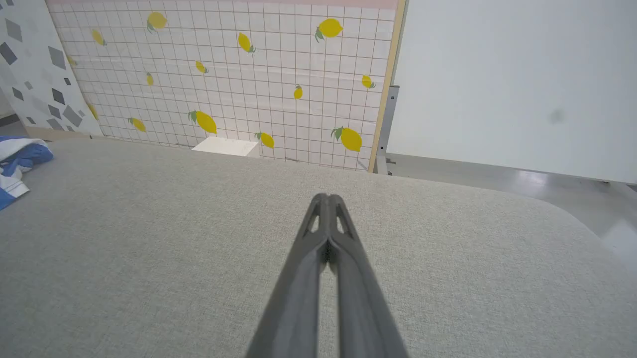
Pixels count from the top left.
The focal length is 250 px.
pixel 241,104 compared to pixel 260,13, nearer:
pixel 260,13
pixel 524,338 distance from lens:
20.8 cm
distance from pixel 515,172 to pixel 562,85:
38.0 cm
z offset pixel 515,172 from pixel 550,336:
85.5 cm
